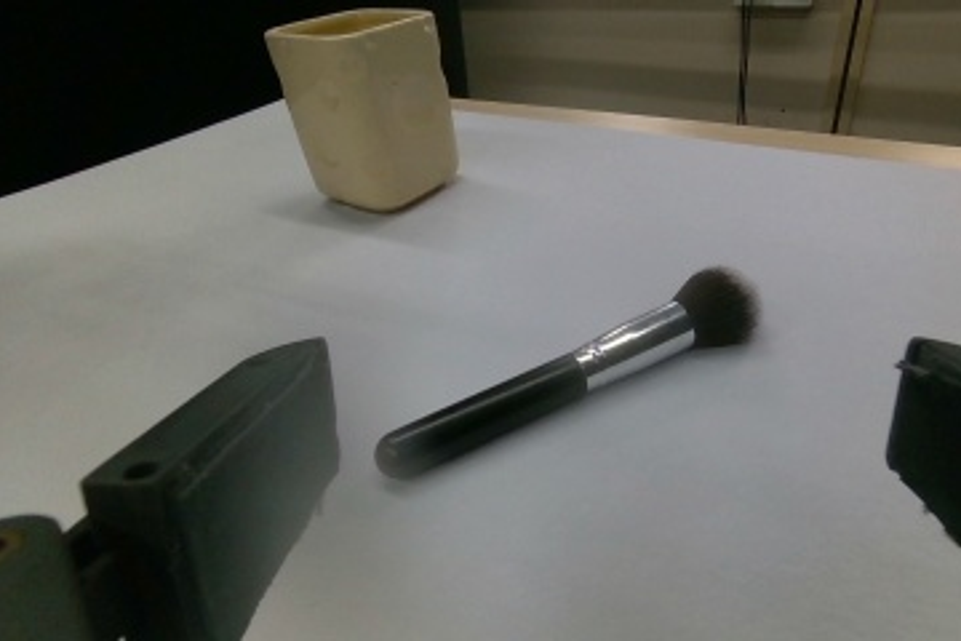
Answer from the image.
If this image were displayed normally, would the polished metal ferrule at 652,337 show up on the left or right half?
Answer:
right
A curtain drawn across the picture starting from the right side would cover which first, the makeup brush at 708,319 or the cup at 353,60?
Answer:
the makeup brush
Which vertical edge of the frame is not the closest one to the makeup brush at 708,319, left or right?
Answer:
left
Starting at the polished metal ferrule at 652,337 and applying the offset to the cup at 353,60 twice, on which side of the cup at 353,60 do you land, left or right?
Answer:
left
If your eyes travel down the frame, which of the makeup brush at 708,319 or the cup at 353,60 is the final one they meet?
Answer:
the makeup brush
